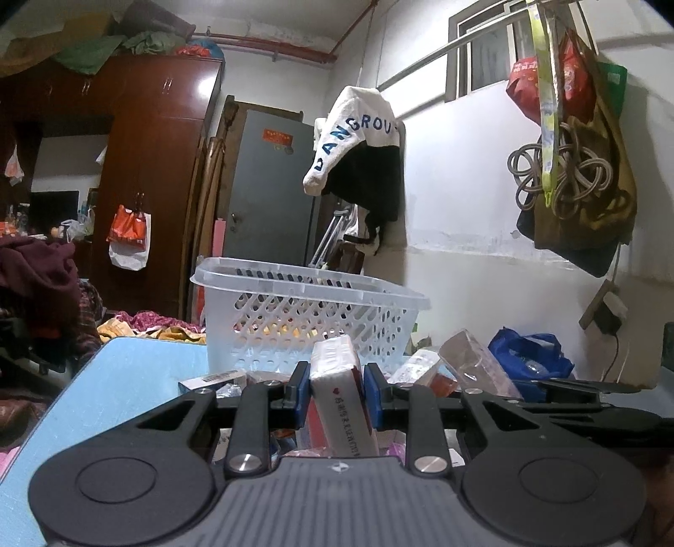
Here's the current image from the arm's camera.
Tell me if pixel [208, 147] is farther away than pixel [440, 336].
Yes
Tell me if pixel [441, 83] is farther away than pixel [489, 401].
Yes
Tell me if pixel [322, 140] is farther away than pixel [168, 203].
No
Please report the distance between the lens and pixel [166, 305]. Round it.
7 feet
